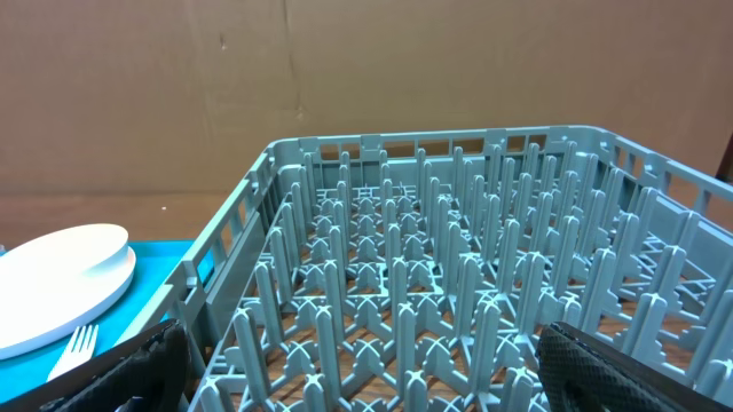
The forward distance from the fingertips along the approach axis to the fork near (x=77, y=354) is 16.3 cm.
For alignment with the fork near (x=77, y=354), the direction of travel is left.
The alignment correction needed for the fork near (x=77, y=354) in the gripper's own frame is 24.9 cm left and 18.0 cm down.
